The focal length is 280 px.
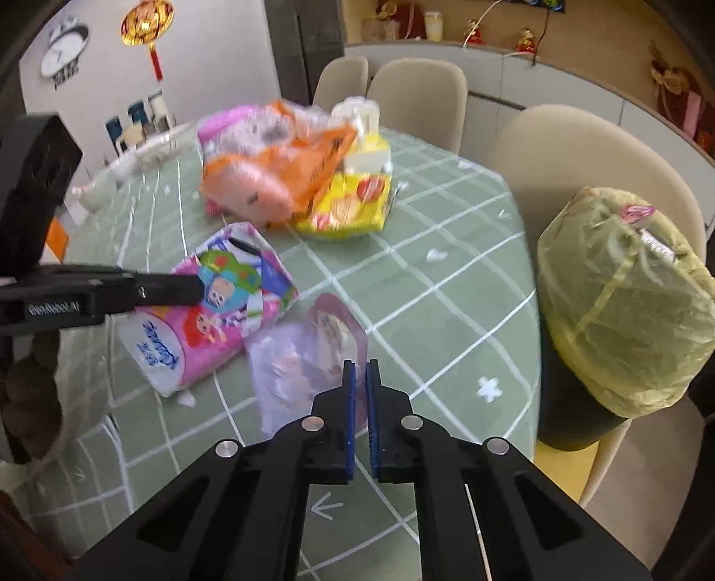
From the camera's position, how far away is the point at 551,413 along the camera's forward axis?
239 mm

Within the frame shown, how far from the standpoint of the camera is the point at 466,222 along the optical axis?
225 mm

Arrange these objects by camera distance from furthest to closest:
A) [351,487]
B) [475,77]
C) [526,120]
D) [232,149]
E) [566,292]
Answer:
[475,77], [526,120], [232,149], [566,292], [351,487]

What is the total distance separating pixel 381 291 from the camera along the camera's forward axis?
18.4cm

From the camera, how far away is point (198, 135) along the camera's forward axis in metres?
0.24

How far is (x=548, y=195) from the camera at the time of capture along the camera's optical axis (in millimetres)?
269

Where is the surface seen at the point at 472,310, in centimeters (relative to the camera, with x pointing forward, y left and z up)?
(16.6, -7.3, -0.7)

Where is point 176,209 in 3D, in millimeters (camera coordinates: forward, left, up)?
(302, 246, 123)

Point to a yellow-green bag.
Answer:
[626,304]

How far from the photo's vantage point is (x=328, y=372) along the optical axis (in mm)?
148

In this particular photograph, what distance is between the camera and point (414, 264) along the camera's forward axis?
0.646 feet

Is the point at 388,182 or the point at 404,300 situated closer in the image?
the point at 404,300

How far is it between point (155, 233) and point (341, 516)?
0.35 meters

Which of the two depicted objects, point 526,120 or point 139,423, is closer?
point 139,423

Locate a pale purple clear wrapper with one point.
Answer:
(309, 353)

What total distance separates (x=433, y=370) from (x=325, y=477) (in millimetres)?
93

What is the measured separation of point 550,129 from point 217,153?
380mm

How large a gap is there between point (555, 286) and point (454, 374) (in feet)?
0.48

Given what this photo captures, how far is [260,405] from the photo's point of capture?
141 millimetres
